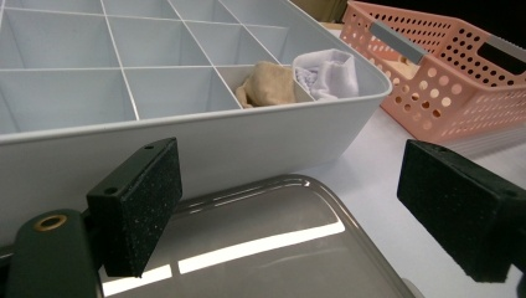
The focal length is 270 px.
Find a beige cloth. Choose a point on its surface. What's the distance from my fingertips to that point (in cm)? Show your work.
Where the fingertips would meet: at (285, 166), depth ~ 11.4 cm
Beige cloth: at (266, 90), depth ~ 19.9 cm
Forward = object depth - fingertip depth = 19.9 - 11.4 = 8.5 cm
Right of the fingertips ~ -0.7 cm
Down from the fingertips ~ -5.1 cm
Straight-line distance = sqrt(forward**2 + right**2 + down**2) = sqrt(8.5**2 + (-0.7)**2 + (-5.1)**2) = 9.9 cm
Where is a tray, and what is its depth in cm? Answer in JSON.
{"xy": [123, 71], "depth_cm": 16.7}
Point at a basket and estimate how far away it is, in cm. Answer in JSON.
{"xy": [452, 113], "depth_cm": 27.1}
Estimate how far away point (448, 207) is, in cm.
7.8
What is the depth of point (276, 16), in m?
0.317
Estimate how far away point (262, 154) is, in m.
0.173
